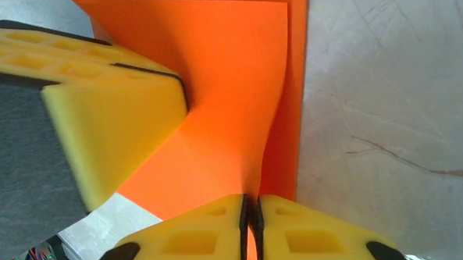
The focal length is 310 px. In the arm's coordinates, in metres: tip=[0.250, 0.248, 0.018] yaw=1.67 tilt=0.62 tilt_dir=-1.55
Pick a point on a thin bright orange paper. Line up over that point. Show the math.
Thin bright orange paper: at (235, 48)
Where the gripper would land: (265, 194)
Error right in the image ≈ -0.009 m
Error up in the image ≈ 0.047 m
Image right, in the arm's axes = (cos(yaw), sin(yaw)) = (cos(1.67), sin(1.67)) = (-0.099, 0.995)
Image up, in the arm's axes = (-sin(yaw), cos(yaw)) = (-0.995, -0.099)
Move = error right × image right + error up × image up = -0.009 × (-0.099, 0.995) + 0.047 × (-0.995, -0.099) = (-0.046, -0.014) m
Target = tip + move = (0.250, 0.248) + (-0.046, -0.014) = (0.204, 0.234) m
Length of the move = √((-0.046)² + (-0.014)²) = 0.048 m
Lined up before the move (within 0.02 m)? 0.048 ≥ 0.02, so no
